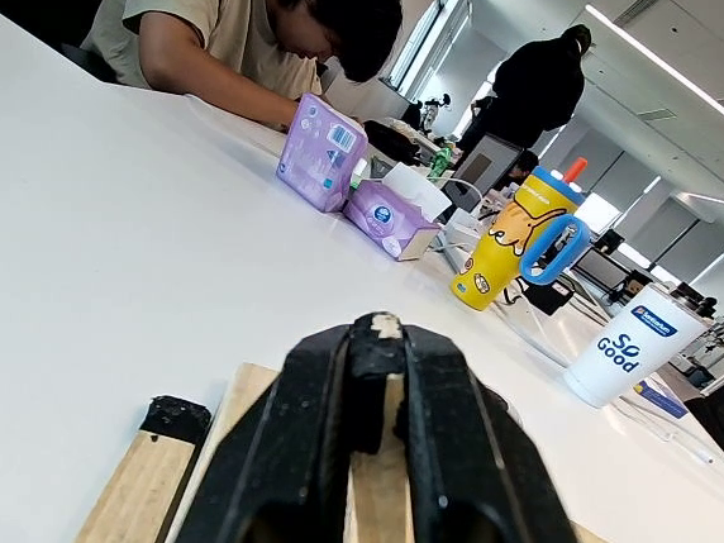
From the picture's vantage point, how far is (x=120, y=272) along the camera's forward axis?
0.809ft

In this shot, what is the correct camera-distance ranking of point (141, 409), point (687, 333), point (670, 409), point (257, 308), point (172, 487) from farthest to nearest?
point (670, 409) > point (687, 333) > point (257, 308) > point (141, 409) > point (172, 487)

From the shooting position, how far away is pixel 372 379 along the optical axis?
73mm

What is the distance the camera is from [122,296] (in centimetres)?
23.1

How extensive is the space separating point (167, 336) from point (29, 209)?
12.5 centimetres

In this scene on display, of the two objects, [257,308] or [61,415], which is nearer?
[61,415]

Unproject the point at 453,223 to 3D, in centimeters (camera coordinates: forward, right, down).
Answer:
(74.5, 17.7, -9.1)

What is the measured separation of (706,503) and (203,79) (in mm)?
949

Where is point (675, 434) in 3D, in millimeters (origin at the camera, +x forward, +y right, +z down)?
(598, 519, 270)

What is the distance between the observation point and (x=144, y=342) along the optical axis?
8.34 inches

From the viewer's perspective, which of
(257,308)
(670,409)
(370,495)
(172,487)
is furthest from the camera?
(670,409)

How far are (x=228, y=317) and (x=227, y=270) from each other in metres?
0.06

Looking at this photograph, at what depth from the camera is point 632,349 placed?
47.2cm

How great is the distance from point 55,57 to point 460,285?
1.915 ft

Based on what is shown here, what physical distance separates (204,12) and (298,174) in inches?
14.20

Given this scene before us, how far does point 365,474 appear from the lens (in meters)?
0.08

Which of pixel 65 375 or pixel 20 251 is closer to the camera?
pixel 65 375

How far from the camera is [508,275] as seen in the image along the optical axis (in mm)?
551

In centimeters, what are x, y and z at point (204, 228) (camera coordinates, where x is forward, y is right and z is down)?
(34.7, -13.8, -3.7)

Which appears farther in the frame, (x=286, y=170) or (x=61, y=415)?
(x=286, y=170)

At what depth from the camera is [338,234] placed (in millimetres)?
522

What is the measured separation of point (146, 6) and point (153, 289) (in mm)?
629

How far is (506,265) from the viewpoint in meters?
0.54
